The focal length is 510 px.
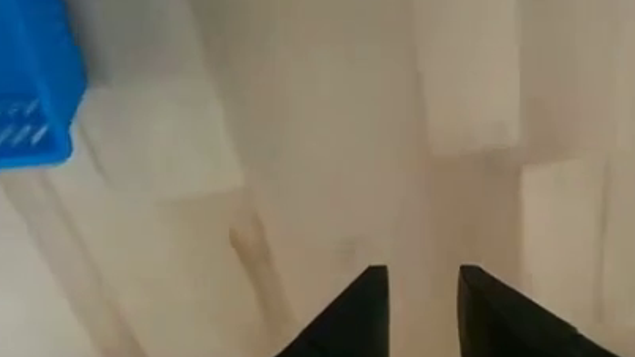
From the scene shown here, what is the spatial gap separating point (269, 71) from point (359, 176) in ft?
0.22

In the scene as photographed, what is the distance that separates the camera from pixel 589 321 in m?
0.30

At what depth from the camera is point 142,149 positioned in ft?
0.85

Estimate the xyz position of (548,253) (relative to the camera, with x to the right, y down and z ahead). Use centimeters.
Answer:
(13.3, 4.3, 27.9)

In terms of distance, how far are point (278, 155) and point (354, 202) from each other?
0.152 ft

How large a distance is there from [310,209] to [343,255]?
0.03 m

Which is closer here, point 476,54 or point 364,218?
point 476,54

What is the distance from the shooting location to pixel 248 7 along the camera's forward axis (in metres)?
0.23

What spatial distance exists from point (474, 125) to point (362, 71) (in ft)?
0.20

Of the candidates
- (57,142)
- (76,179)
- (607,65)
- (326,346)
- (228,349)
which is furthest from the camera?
(228,349)

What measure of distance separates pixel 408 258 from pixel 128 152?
0.15 meters

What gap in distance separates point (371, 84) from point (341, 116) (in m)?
0.02

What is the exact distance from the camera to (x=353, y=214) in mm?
271

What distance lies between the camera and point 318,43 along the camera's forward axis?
23.4 centimetres

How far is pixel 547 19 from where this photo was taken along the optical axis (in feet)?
0.74

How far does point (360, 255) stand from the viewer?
28.2 cm

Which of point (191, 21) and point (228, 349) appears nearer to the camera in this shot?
point (191, 21)

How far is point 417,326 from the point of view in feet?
1.00

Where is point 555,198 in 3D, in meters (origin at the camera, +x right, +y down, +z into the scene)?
(0.128, 0.010, 0.264)

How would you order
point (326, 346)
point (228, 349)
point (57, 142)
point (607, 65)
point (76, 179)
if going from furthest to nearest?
point (228, 349) → point (76, 179) → point (607, 65) → point (57, 142) → point (326, 346)

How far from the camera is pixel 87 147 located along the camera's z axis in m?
0.26

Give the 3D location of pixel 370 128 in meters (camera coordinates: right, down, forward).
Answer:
(0.026, -0.024, 0.250)

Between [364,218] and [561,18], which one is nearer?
[561,18]
